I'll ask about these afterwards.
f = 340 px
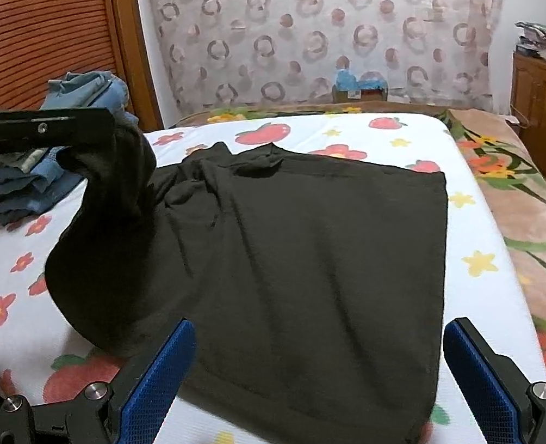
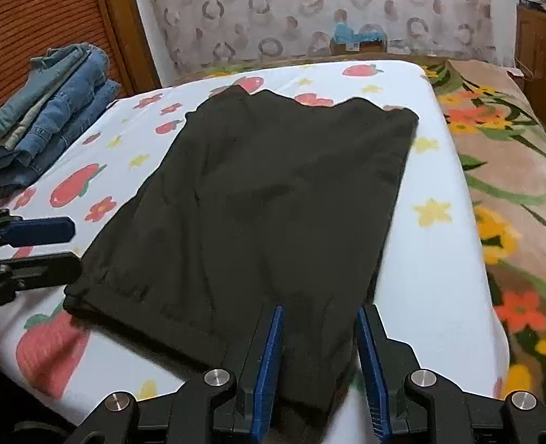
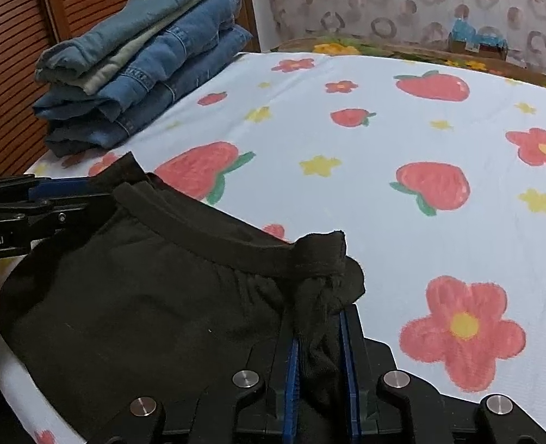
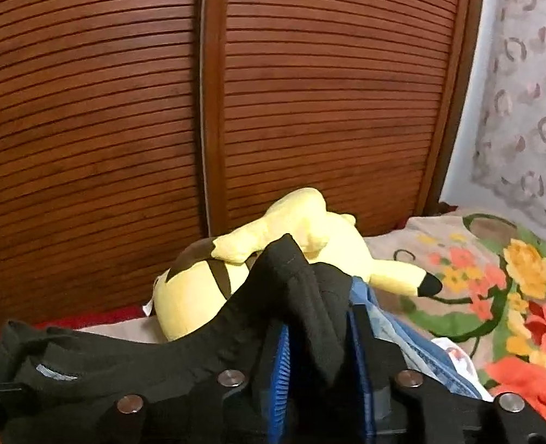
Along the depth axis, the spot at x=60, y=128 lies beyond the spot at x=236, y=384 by 539 mm.
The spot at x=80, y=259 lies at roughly 775 mm from the camera.
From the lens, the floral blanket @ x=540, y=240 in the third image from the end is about 445 mm away.
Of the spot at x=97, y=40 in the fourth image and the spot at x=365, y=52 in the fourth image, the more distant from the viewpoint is the spot at x=365, y=52 in the fourth image.
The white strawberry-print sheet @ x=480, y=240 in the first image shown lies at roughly 245 mm from the camera.
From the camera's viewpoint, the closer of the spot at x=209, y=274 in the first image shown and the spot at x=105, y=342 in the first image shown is the spot at x=105, y=342 in the first image shown.
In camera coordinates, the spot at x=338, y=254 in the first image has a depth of 253 mm.
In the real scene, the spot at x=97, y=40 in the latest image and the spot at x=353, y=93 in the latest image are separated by 647 mm, point to point.
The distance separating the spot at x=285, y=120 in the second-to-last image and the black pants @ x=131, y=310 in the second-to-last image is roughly 207 mm.
